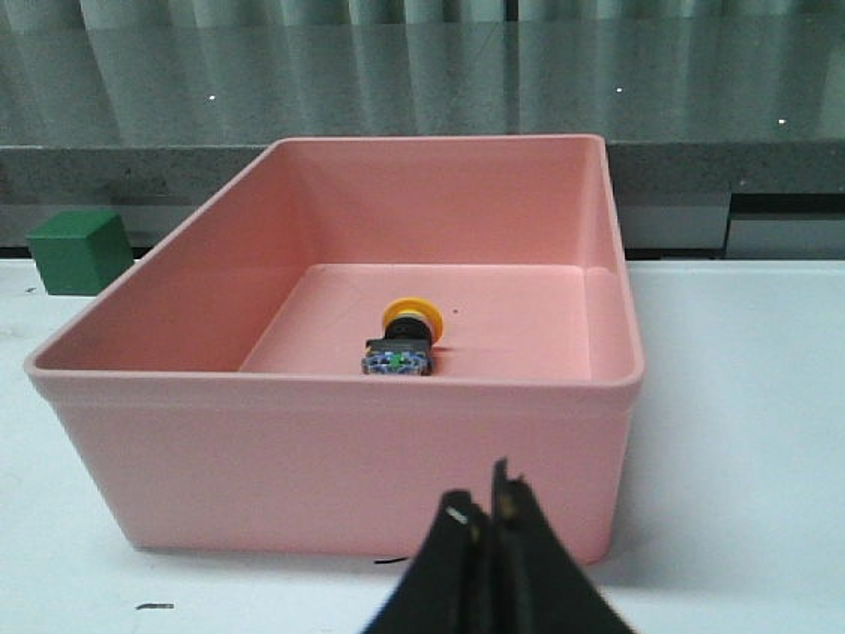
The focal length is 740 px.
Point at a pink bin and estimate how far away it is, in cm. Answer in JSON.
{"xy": [345, 435], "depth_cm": 29.3}
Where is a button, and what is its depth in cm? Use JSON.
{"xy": [402, 339], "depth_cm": 43.5}
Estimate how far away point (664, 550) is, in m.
0.336
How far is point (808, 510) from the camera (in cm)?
35.4
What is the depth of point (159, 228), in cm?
61.8
